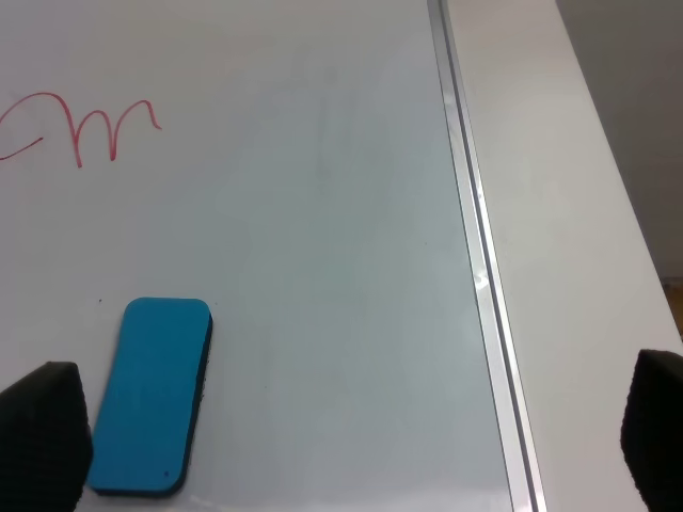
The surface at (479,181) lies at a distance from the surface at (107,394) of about 31.0 cm.
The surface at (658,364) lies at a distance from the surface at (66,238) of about 43.3 cm.
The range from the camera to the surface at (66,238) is 46.4 cm.
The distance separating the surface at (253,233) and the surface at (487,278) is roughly 17.0 cm.
